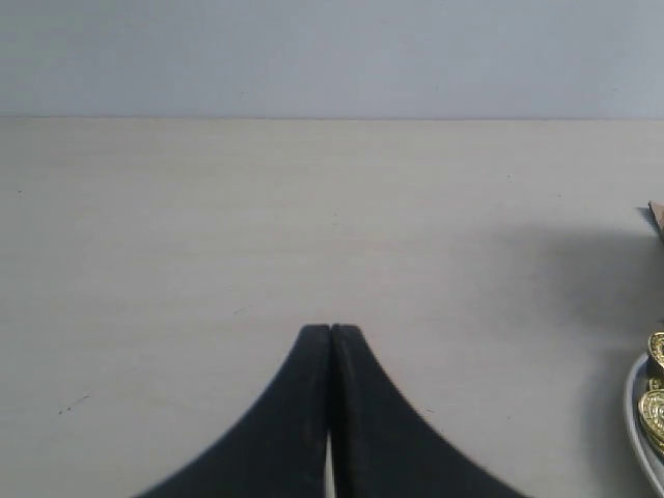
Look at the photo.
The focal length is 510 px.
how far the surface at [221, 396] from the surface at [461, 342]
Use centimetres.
16.6
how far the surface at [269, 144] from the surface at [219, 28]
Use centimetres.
14.0
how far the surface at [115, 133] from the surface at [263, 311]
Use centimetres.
35.4
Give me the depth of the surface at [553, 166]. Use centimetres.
58.8
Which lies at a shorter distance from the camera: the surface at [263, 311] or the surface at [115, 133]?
surface at [263, 311]
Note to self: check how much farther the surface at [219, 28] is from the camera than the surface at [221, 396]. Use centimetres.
27.0
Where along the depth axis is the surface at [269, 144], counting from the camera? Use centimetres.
60.2
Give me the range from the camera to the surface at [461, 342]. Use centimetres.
35.8
